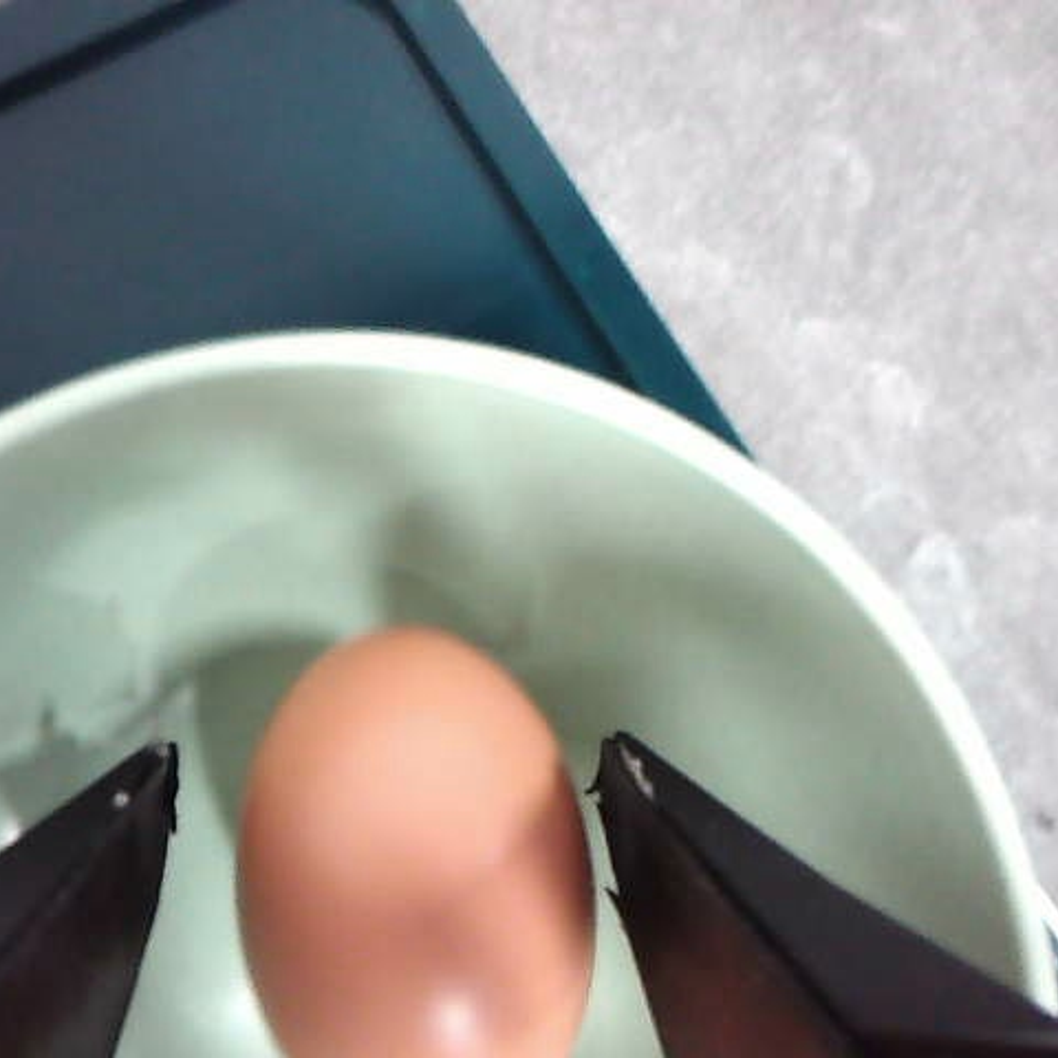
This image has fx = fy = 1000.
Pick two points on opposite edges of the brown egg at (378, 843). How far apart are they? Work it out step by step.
True span: about 3.8 cm
Edges: (241, 843), (585, 843)
Apparent span = 585 - 241 = 344 px
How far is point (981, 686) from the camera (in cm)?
16.6
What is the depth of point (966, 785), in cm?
9.9
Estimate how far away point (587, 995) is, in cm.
10.8
